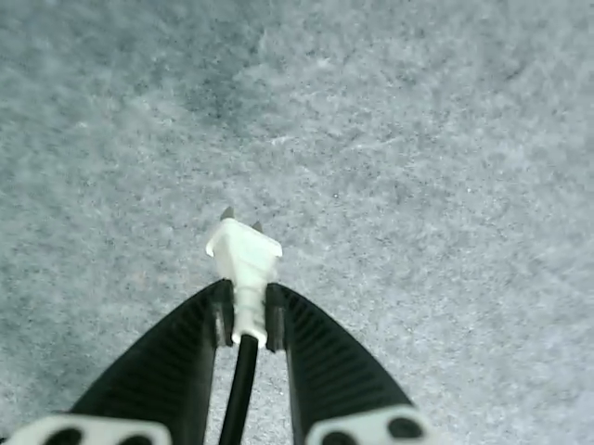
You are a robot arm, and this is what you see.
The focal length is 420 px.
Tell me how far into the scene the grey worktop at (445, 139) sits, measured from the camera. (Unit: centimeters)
17.9 centimeters from the camera.
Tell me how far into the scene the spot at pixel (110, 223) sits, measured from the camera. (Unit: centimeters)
19.4 centimeters from the camera.
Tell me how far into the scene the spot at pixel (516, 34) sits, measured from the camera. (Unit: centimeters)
16.4 centimeters from the camera.
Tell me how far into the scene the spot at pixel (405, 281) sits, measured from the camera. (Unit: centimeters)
20.7 centimeters from the camera.
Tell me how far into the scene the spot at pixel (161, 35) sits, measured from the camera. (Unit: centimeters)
16.2 centimeters from the camera.
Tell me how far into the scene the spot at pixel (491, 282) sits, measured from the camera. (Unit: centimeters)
20.7 centimeters from the camera.
